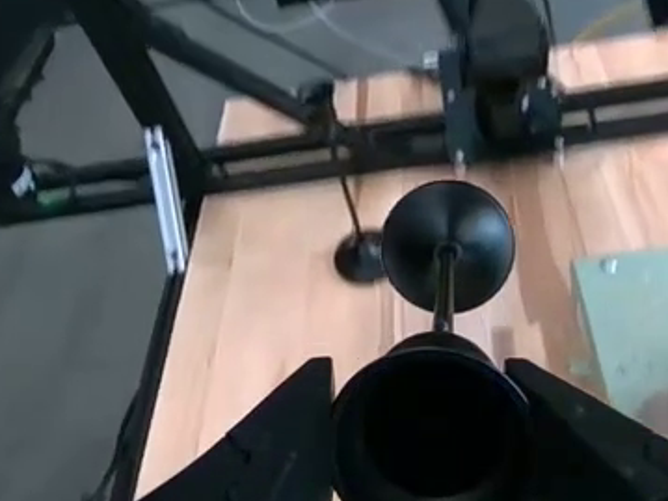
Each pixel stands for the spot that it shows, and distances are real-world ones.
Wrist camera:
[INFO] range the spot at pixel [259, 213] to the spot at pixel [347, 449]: 0.635 meters
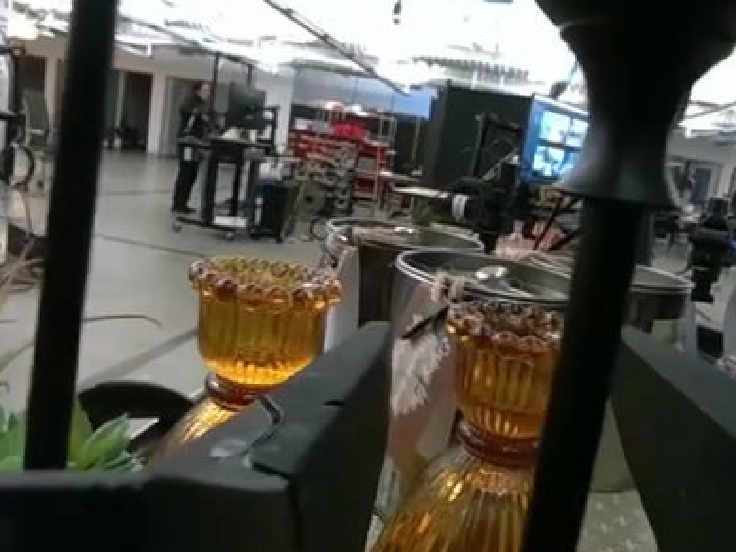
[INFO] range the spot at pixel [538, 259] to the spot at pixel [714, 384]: 0.188 meters
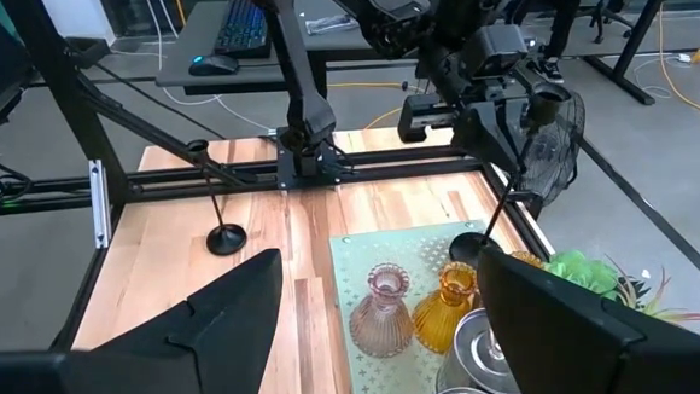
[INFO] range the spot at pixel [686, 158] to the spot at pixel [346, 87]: 2.247 meters
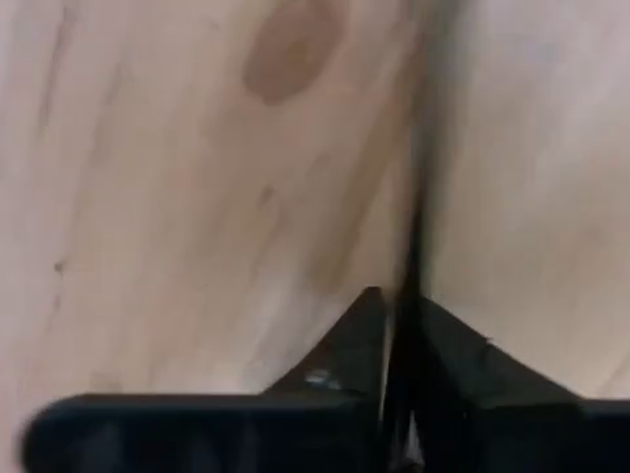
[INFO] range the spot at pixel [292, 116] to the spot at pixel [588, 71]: 0.068 meters
